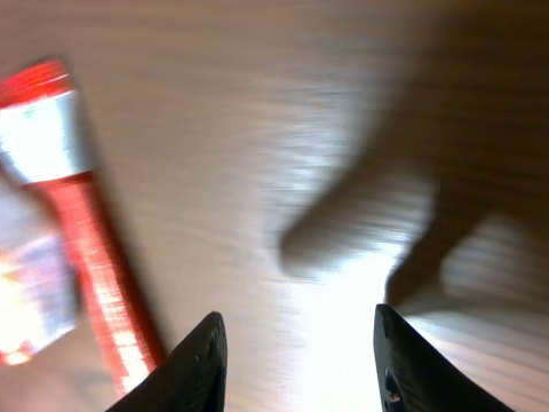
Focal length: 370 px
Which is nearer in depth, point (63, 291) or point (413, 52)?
Point (413, 52)
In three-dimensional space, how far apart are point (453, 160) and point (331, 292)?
~0.049 metres
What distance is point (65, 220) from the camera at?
~0.137 metres
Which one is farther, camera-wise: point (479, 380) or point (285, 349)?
Point (285, 349)
